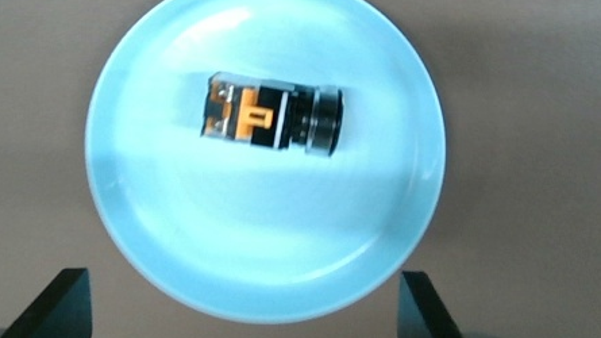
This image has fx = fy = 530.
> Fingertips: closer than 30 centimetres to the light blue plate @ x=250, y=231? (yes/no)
Yes
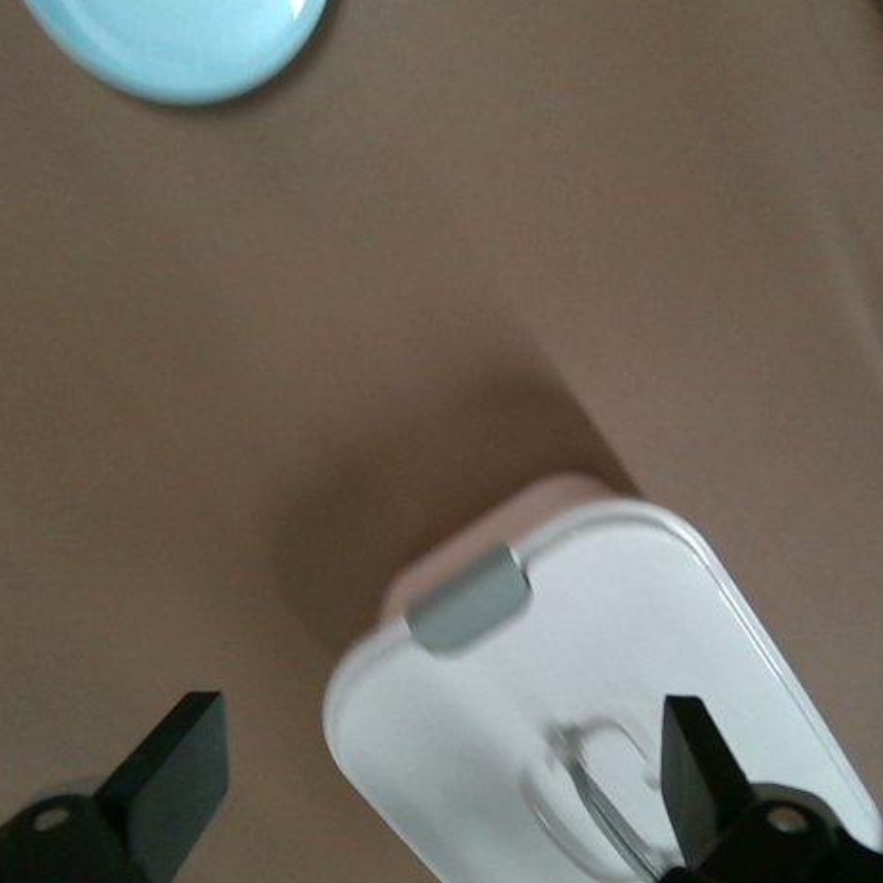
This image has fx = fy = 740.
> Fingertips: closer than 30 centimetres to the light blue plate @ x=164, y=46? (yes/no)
No
